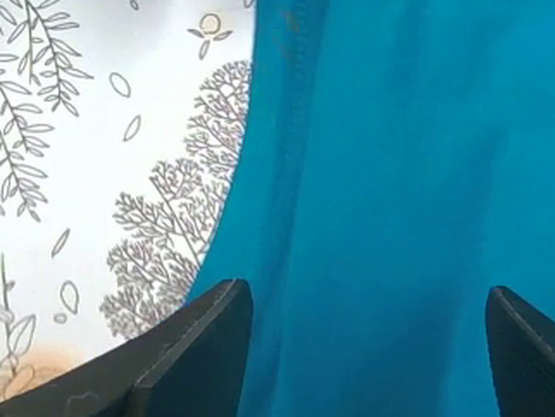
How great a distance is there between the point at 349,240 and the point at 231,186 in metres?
0.036

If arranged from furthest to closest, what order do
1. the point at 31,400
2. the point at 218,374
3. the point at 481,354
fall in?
the point at 481,354 > the point at 218,374 > the point at 31,400

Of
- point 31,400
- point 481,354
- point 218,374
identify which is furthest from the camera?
point 481,354

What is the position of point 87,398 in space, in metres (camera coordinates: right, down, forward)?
(-0.023, 0.023, 0.086)

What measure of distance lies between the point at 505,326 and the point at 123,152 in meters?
0.117

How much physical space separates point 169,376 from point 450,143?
4.41 inches

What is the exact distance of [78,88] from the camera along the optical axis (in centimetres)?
19.2

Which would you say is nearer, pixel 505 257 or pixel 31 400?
pixel 31 400

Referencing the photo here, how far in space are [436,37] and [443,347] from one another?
0.278 feet

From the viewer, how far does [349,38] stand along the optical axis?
7.21 inches

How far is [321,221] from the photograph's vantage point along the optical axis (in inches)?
7.15

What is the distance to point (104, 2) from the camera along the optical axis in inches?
7.51

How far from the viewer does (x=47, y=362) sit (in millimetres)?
195

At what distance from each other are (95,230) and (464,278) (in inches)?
4.00

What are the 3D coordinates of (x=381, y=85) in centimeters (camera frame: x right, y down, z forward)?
(2.9, -3.4, 18.2)

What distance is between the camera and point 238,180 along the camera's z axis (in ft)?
0.619

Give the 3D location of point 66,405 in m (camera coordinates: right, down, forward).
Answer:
(-0.025, 0.023, 0.083)

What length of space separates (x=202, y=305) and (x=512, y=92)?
10.6 centimetres

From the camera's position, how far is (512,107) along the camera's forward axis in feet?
0.590

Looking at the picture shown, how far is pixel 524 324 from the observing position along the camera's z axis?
4.28 inches

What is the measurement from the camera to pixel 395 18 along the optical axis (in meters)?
0.183

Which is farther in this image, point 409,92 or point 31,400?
point 409,92
